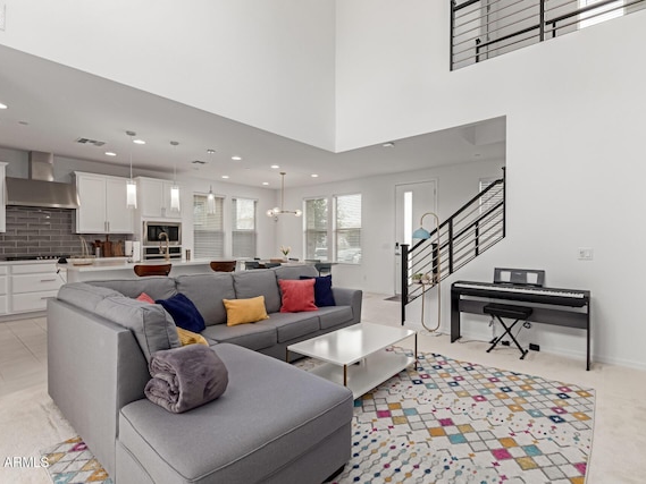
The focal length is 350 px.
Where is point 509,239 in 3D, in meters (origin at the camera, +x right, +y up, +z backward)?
(2.18, 0.03, -4.09)

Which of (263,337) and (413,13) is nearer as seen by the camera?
(263,337)

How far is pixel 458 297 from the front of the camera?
419 centimetres

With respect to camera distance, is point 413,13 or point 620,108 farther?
point 413,13

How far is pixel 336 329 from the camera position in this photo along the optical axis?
3.92 meters

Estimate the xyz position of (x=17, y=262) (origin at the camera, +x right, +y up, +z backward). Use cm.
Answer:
(-460, -31, -544)

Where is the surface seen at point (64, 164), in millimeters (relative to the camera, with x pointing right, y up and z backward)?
(-4515, 1346, -6282)

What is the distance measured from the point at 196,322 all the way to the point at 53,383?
1010 millimetres

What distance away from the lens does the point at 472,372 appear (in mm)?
3247

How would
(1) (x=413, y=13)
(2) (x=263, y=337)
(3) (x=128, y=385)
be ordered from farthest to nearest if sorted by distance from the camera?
(1) (x=413, y=13) > (2) (x=263, y=337) > (3) (x=128, y=385)

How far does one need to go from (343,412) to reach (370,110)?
4.57 m

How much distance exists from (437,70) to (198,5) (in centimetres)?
301

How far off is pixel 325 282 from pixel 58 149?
16.2ft

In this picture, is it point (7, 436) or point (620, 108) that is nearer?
point (7, 436)

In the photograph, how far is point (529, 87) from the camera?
3959 millimetres

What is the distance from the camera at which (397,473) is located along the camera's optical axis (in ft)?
6.14

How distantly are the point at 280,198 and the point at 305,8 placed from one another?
5322 mm

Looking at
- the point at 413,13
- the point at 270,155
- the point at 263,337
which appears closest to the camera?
the point at 263,337

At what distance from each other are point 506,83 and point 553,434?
3.71 m

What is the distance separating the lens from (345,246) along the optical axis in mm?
8551

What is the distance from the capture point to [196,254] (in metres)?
8.31

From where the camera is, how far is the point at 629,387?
9.53ft

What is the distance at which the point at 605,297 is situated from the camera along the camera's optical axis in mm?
3523
